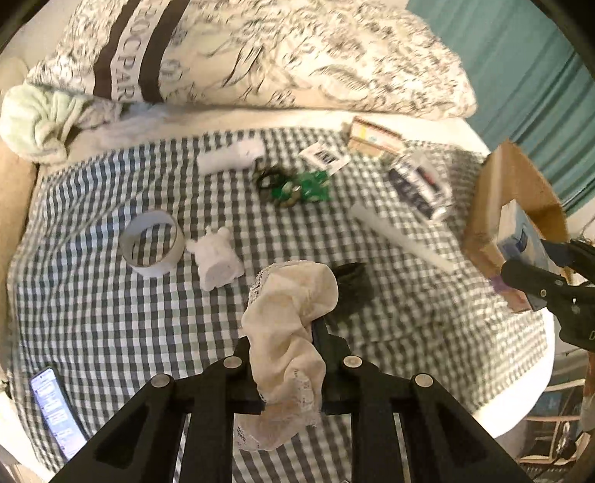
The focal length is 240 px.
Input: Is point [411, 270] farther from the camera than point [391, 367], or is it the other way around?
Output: point [411, 270]
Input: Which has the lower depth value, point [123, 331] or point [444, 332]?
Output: point [123, 331]
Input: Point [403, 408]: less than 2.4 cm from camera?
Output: no
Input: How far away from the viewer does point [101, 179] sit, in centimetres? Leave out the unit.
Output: 27.6
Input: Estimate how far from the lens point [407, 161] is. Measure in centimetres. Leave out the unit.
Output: 35.2
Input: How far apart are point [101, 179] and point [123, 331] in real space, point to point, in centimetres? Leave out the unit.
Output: 24.7
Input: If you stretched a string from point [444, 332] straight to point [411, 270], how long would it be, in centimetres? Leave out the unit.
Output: 10.8
